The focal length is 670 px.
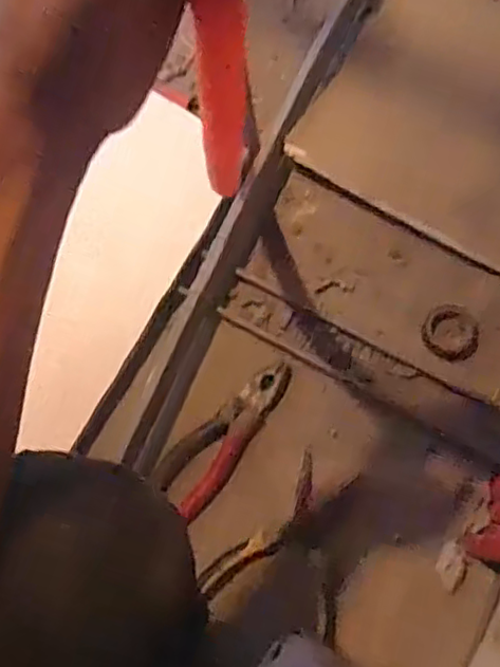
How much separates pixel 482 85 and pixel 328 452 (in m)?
0.408

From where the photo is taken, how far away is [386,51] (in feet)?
2.330

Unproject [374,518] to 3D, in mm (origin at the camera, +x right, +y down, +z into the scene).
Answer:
(118, 174, 629)

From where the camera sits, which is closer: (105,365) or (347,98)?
(105,365)

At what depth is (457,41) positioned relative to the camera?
0.700 m

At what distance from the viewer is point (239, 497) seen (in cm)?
63.3

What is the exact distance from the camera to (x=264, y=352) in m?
0.671

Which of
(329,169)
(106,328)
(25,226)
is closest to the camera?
(25,226)

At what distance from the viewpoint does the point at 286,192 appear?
71.6 centimetres

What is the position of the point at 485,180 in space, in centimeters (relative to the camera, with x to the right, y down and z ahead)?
(24.2, -15.7, 68.6)

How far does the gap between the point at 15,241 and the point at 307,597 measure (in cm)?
48.4

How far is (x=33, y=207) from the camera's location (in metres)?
0.218

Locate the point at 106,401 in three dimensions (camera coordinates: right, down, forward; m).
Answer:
(-0.140, 0.066, 0.654)

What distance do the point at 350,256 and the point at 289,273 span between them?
0.069m

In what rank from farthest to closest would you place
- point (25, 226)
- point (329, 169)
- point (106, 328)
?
point (329, 169)
point (106, 328)
point (25, 226)

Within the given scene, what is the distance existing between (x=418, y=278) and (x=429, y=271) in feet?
0.046

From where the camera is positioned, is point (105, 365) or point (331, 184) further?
point (331, 184)

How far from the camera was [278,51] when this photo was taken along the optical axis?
77.7 cm

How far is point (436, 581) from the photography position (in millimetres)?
603

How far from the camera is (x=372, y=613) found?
2.013 ft

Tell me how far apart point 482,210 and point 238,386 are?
307mm

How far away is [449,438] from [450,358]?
0.264 ft
